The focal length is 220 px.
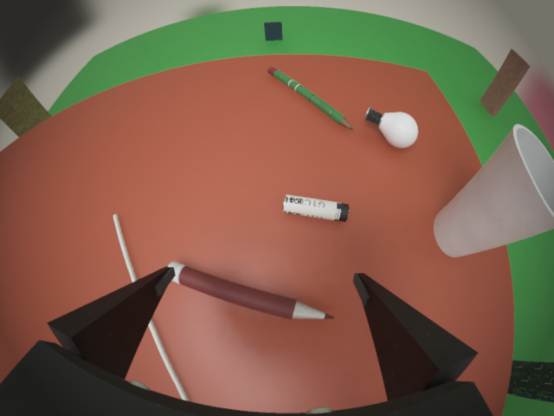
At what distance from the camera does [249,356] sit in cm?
13.4

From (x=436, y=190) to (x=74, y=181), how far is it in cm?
44.0

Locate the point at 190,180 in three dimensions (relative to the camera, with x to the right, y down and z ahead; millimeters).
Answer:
(-81, -26, 196)

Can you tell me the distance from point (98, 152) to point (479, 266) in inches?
18.58

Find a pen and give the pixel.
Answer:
(311, 97)

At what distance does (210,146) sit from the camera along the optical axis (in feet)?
0.69

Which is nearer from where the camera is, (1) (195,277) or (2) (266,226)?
(1) (195,277)

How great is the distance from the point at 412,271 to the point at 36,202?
51.4 cm

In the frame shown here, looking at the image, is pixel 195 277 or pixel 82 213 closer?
pixel 195 277

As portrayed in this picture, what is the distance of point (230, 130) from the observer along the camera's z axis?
8.59 inches

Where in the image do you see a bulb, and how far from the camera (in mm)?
[395, 126], 176 mm

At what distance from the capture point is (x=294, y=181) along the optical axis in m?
0.19

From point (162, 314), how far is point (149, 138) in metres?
0.20

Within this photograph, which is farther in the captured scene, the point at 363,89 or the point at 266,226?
the point at 363,89

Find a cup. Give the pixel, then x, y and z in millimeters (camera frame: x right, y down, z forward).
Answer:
(501, 199), at (130, -5, 80)

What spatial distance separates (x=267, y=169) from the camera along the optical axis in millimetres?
195

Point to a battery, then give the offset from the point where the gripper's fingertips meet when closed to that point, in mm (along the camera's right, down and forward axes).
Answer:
(316, 208), offset (37, -33, 62)

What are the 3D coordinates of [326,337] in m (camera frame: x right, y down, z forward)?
(0.036, 0.093, 0.137)

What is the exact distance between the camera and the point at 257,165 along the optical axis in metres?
0.20

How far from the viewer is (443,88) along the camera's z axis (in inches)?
66.41

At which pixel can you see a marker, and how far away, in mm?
(244, 295), 139 mm

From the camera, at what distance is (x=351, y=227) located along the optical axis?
0.17m
